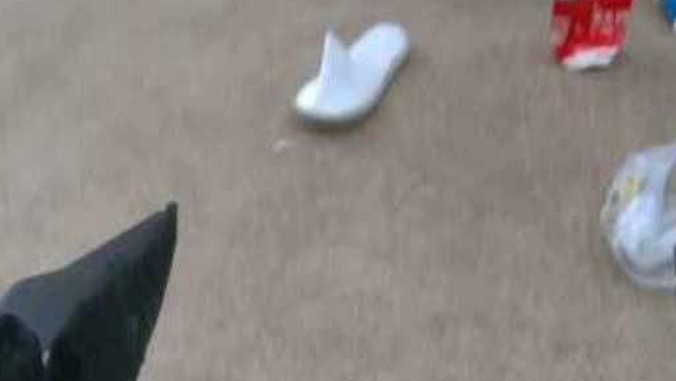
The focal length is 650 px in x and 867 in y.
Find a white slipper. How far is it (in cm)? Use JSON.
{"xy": [351, 83], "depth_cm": 89.8}
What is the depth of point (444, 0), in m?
1.186
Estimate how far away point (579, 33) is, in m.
1.000
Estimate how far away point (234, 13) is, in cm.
113.2
